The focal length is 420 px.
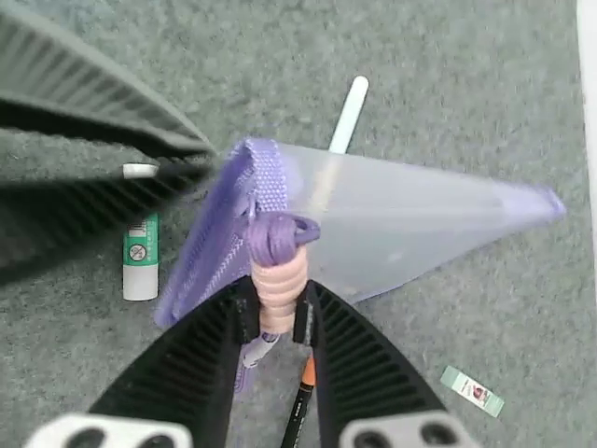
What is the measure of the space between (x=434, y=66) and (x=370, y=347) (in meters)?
0.283

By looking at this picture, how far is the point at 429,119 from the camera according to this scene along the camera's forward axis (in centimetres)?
32.5

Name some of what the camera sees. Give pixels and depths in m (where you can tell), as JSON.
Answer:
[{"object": "pouch", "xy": [401, 225]}, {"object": "white pen", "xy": [350, 114], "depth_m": 0.294}]

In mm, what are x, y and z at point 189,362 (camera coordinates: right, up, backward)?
(-25, -29, -88)

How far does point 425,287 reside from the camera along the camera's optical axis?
1.100ft

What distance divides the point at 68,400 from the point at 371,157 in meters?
0.253

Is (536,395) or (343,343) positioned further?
(536,395)

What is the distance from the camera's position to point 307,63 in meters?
0.289

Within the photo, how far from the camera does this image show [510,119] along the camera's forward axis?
0.352m

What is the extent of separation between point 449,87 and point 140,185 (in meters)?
0.288

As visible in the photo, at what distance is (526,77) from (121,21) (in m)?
0.312

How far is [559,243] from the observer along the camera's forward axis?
0.381 m

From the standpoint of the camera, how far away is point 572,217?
384 mm

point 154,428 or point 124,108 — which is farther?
point 124,108

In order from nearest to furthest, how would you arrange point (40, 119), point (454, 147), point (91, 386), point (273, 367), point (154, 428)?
1. point (154, 428)
2. point (40, 119)
3. point (91, 386)
4. point (273, 367)
5. point (454, 147)

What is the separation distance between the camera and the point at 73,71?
0.098m

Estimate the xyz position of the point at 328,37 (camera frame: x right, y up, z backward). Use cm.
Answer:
(1.5, 13.0, -29.3)

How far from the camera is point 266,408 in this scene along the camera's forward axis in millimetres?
297
